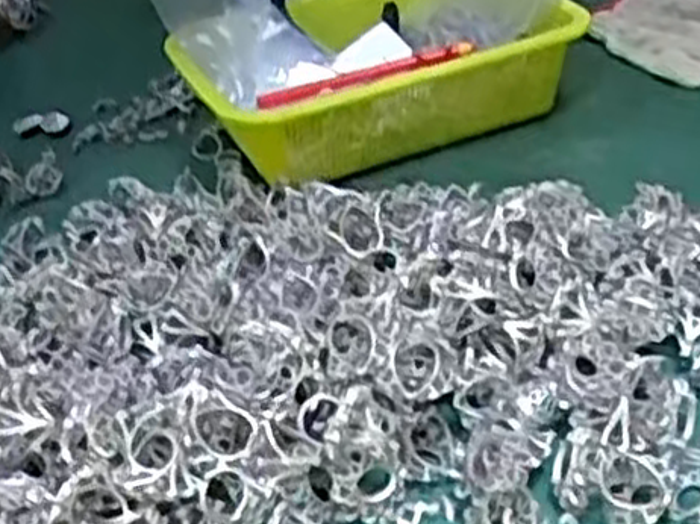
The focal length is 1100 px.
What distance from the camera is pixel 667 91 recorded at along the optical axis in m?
0.827

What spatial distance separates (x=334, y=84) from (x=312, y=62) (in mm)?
28

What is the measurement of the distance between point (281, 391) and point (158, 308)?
0.415 ft

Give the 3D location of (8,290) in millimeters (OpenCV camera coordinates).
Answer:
(-189, 15, 614)

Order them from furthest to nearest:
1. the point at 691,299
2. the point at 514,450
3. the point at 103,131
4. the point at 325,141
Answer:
the point at 103,131 → the point at 325,141 → the point at 691,299 → the point at 514,450

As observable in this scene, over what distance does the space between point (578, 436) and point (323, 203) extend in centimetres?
21.7

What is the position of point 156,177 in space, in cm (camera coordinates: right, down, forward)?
(-13.9, -6.1, 79.6)

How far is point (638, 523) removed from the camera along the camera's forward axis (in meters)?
0.444

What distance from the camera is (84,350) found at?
571 millimetres

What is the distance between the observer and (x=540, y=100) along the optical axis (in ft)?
2.583

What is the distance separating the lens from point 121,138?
864 millimetres

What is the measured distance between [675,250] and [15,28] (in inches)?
30.91

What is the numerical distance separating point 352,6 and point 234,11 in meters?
0.113

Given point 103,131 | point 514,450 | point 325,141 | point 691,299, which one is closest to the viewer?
point 514,450

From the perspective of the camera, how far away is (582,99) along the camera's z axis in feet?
2.680

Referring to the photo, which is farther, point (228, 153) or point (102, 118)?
point (102, 118)

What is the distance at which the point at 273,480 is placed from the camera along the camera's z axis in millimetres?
468

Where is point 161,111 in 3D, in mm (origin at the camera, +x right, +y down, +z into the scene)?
(-153, -122, 894)

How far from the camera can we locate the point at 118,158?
0.830 meters

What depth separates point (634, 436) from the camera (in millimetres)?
482

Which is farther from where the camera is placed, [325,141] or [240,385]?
[325,141]

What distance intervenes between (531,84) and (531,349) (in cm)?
29.7

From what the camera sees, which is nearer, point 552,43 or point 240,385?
point 240,385
